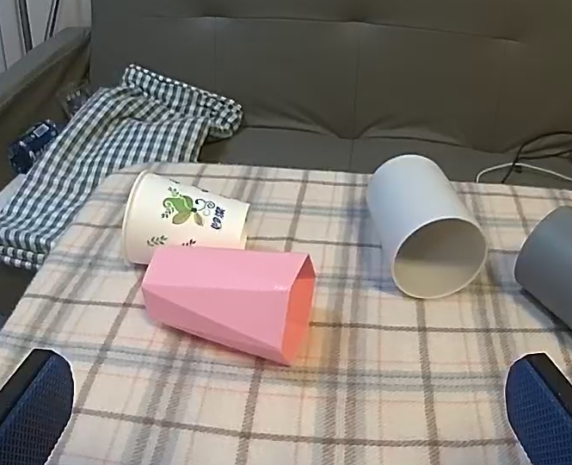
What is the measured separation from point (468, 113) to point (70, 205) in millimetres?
771

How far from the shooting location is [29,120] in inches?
36.96

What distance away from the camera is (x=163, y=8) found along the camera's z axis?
1.014m

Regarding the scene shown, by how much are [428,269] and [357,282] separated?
0.180 ft

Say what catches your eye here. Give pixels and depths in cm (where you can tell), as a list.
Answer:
- grey sofa (359, 46): 99.3 cm
- pink faceted cup (230, 293): 30.0 cm
- white cup (426, 237)
- checked cloth (110, 149): 86.8 cm
- printed paper cup (183, 218): 35.7 cm

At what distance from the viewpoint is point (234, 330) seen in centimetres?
30.0

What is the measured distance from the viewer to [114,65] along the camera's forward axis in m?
1.076

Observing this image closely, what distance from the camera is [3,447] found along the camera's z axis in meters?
0.076

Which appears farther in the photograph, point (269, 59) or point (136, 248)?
point (269, 59)

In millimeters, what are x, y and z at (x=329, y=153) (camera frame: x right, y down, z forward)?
(82, -149, 997)

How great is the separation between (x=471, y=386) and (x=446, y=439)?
46 mm

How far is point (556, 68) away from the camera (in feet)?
3.097

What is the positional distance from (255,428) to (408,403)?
0.090m

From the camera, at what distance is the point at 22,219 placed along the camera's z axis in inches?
29.50

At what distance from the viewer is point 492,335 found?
34.3 centimetres

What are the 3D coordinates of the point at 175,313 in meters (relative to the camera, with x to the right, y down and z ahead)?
(-0.067, 0.050, 0.318)

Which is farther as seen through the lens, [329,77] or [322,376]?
[329,77]

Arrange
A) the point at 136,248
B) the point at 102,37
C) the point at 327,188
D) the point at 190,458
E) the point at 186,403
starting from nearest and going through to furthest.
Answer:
the point at 190,458
the point at 186,403
the point at 136,248
the point at 327,188
the point at 102,37
